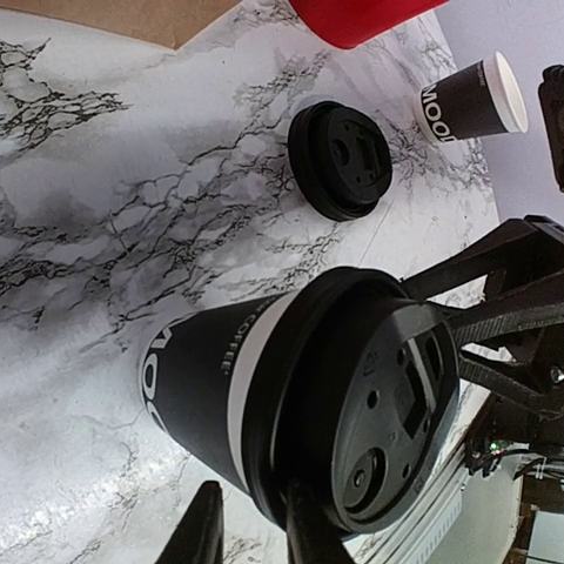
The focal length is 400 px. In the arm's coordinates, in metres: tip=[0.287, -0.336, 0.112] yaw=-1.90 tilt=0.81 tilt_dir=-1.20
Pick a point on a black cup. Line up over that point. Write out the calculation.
Black cup: pixel (322, 384)
Going straight down, the gripper lands at: (253, 496)
Offset right in the image ≈ 0.011 m
Offset up in the image ≈ 0.030 m
Image right, in the arm's axes = (cos(yaw), sin(yaw)) = (cos(-1.90), sin(-1.90)) = (-0.323, -0.946)
Image up, in the arm's axes = (-sin(yaw), cos(yaw)) = (0.946, -0.323)
Move = offset right × image right + offset up × image up = 0.011 × (-0.323, -0.946) + 0.030 × (0.946, -0.323) = (0.025, -0.020) m
Target = tip + move = (0.287, -0.336) + (0.025, -0.020) = (0.312, -0.356) m
Length of the move = √(0.025² + (-0.020)²) = 0.032 m
Lined up before moving (within 0.02 m)? 0.032 ≥ 0.02, so no
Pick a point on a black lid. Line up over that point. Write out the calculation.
Black lid: pixel (338, 149)
Going straight down, the gripper lands at: (253, 496)
Offset right in the image ≈ 0.141 m
Offset up in the image ≈ 0.154 m
Image right, in the arm's axes = (cos(yaw), sin(yaw)) = (cos(-1.90), sin(-1.90)) = (-0.323, -0.946)
Image up, in the arm's axes = (-sin(yaw), cos(yaw)) = (0.946, -0.323)
Move = offset right × image right + offset up × image up = 0.141 × (-0.323, -0.946) + 0.154 × (0.946, -0.323) = (0.100, -0.183) m
Target = tip + move = (0.287, -0.336) + (0.100, -0.183) = (0.387, -0.519) m
Length of the move = √(0.100² + (-0.183)²) = 0.209 m
Lined up before moving (within 0.02 m)? 0.209 ≥ 0.02, so no
